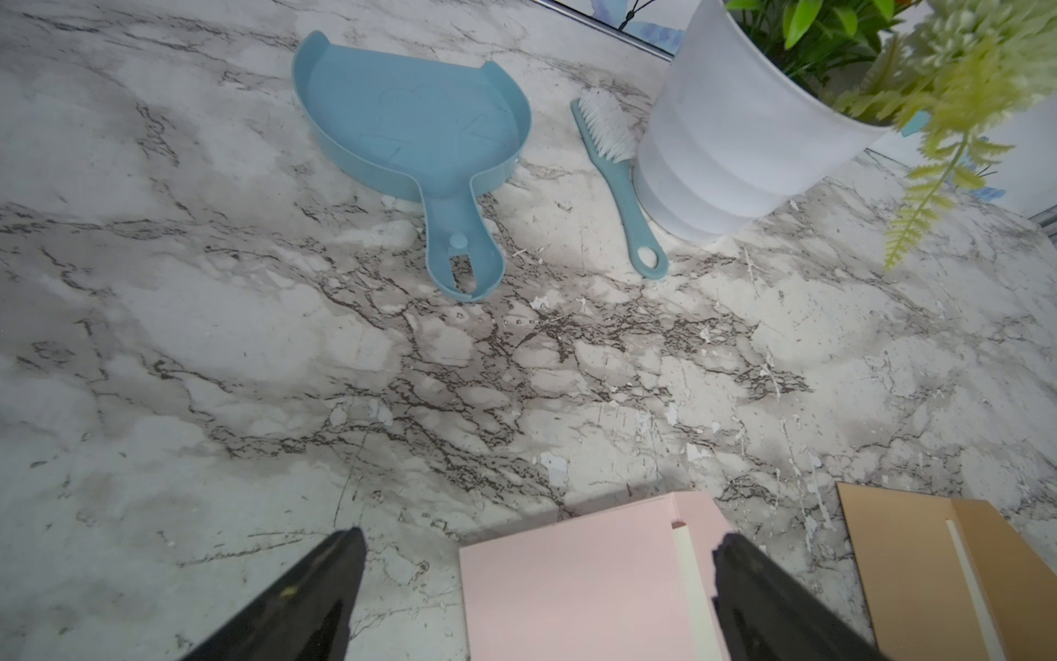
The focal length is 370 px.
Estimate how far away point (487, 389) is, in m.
0.194
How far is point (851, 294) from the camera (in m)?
0.325
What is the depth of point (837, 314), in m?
0.309
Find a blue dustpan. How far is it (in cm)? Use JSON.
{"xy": [420, 125], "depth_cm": 23.6}
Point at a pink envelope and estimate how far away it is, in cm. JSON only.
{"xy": [574, 590], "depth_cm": 16.9}
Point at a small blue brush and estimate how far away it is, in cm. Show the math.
Pixel: (596, 108)
Edge pixels: (589, 91), (662, 276)
Apparent span = sqrt((662 - 589)^2 + (276 - 91)^2) = 199 px
Real span: about 15.9 cm
Depth = focal length * real span / apparent span = 370 * 15.9 / 199 = 29.6 cm
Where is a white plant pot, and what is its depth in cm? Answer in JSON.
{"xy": [743, 141], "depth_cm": 19.6}
